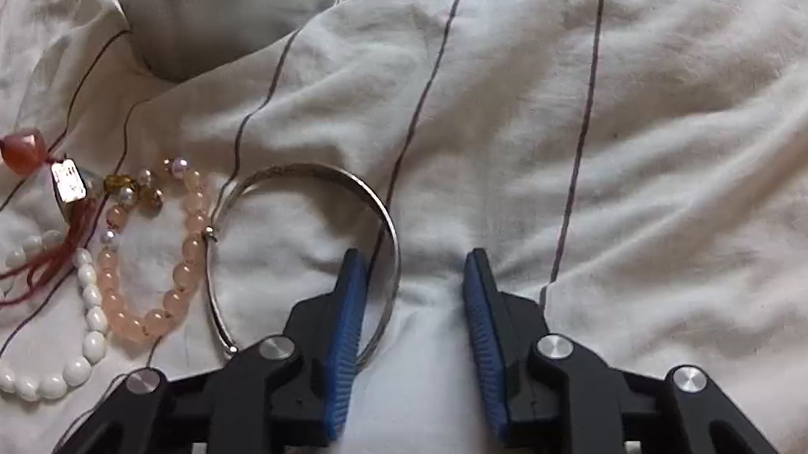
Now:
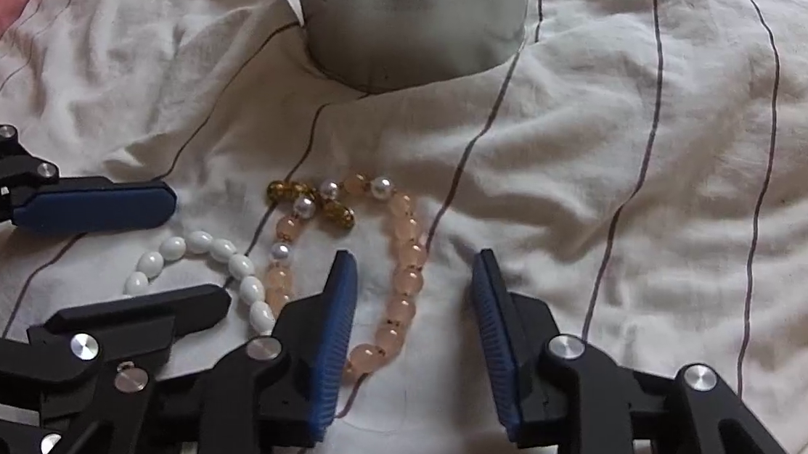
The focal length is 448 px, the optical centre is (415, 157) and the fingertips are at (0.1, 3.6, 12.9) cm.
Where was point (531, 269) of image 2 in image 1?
[300, 234]
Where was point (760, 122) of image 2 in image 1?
[578, 52]
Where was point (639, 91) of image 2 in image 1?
[426, 42]
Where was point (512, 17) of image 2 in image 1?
out of view
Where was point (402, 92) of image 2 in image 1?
[196, 78]
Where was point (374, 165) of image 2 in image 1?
[176, 149]
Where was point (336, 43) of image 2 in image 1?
[149, 43]
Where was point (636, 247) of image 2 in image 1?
[415, 205]
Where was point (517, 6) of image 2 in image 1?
out of view
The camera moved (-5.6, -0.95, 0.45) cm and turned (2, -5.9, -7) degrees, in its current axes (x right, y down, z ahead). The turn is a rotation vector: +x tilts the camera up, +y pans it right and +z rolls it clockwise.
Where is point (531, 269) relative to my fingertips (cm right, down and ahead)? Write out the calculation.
Match in image 1: (300, 234)
Lens distortion: small
Without the rotation = (300, 234) rotated by (-2, 5.9, 7) degrees = (338, 237)
Disparity in x = 338 - 531 = -193 px
Pixels from centre = 338 - 415 = -77 px
Depth = (focal length * move right - pixels from centre * move ahead) / disparity = (448 * (-5.6) - (-77) * 0.45) / (-193) = (-2508.8 - (-34.65)) / (-193) = -2474.15 / (-193) = 12.8 cm
Right of the camera: about 3.5 cm
Down from the camera: about 3.4 cm
From the fingertips = (right, down, depth) - fingertips = (3.5, 3.4, 12.8) - (0.1, 3.6, 12.9) = (3.4, -0.2, -0.1) cm
If I closed now, would that point be between the fingertips? maybe
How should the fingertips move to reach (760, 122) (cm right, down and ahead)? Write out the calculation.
Match in image 1: (578, 52)
Lens distortion: too large to triangulate
Depth: about 12.8 cm
Right of the camera: about 12.7 cm
Down from the camera: about -1.3 cm
From the fingertips = (right, down, depth) - fingertips = (12.7, -1.3, 12.8) - (0.1, 3.6, 12.9) = (12.6, -4.9, -0.1) cm
If I closed now, would that point be between the fingertips? no
